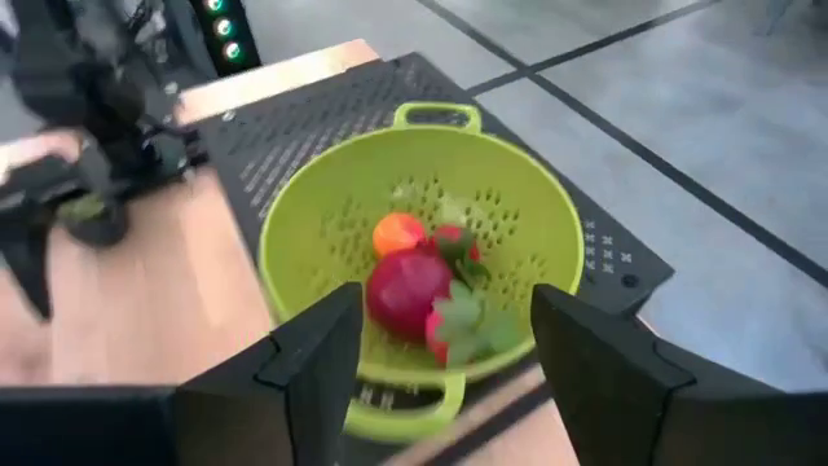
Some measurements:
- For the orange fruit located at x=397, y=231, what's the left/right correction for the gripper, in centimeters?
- left 2cm
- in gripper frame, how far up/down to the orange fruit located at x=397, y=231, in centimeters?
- down 3cm
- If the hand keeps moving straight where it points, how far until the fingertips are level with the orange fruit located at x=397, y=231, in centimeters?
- about 13cm
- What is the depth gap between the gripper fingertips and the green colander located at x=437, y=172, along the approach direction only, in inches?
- about 6in
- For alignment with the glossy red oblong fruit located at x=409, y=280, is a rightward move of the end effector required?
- no
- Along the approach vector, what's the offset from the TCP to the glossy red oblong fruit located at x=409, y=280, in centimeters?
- about 9cm
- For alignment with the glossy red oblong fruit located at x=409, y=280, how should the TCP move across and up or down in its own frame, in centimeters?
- left 1cm, down 4cm
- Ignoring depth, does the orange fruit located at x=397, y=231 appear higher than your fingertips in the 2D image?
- yes
